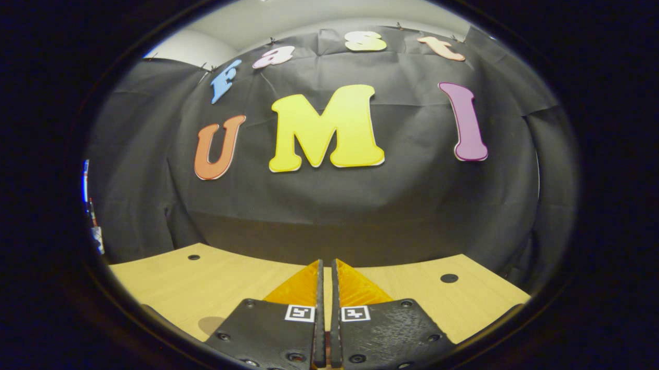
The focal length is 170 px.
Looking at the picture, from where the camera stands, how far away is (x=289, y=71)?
1.739 ft

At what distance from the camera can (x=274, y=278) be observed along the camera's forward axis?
1.337ft

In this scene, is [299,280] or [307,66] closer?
[299,280]

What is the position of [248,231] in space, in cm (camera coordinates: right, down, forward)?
(-28.8, 18.7, 51.9)

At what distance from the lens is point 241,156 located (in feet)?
1.786

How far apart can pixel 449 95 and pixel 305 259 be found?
2.532ft

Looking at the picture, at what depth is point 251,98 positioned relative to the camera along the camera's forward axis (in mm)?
567

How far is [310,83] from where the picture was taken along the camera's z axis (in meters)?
0.501

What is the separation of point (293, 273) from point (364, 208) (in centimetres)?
32.3

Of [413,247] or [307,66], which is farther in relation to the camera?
[307,66]

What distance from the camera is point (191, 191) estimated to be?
591 millimetres

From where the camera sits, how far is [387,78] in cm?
44.2

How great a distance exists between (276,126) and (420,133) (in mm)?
460

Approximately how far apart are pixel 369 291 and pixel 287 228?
43.9 cm

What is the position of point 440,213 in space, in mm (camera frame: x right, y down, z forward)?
(329, 92, 403)

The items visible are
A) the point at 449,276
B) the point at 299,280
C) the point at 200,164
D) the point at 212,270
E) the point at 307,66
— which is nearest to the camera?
the point at 299,280

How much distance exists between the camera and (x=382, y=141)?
432 mm

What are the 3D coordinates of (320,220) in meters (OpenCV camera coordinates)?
(-0.025, 0.114, 0.464)

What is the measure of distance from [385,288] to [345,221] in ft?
0.811

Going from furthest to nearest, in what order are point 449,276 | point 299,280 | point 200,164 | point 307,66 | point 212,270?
point 200,164 > point 307,66 > point 212,270 > point 449,276 > point 299,280

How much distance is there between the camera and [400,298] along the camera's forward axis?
0.924 feet

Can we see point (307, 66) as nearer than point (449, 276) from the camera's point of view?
No

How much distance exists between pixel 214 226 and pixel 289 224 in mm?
365
